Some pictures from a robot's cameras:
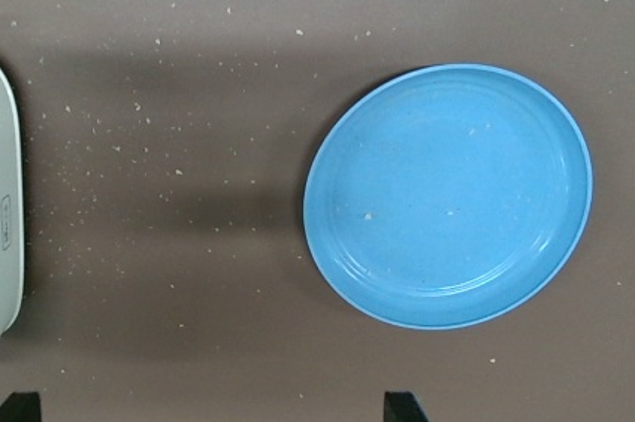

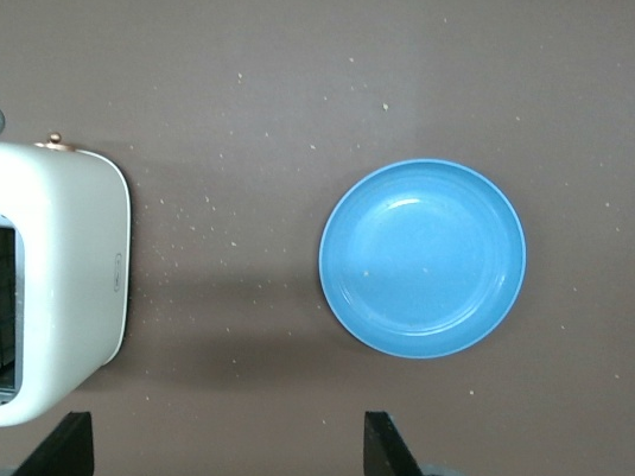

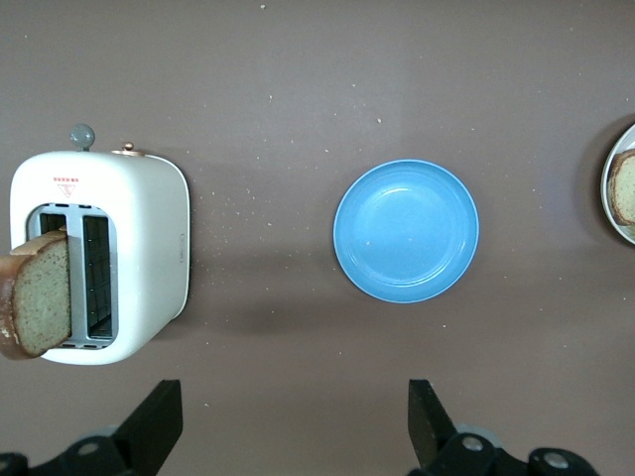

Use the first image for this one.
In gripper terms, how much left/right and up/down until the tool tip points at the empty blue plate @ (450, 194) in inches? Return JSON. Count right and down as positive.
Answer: {"right_in": 6.0, "down_in": -1.3}
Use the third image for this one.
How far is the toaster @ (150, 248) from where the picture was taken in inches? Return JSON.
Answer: {"answer_in": 15.9}
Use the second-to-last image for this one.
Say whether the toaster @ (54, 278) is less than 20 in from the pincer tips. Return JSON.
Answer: {"answer": true}
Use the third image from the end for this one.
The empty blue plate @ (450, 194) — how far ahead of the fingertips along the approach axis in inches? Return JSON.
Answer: {"answer_in": 10.1}
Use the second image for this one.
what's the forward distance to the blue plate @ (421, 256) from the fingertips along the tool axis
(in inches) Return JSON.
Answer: {"answer_in": 12.0}
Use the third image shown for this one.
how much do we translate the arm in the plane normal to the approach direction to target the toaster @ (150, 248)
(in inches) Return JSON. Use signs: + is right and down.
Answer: {"right_in": -6.7, "down_in": -1.4}
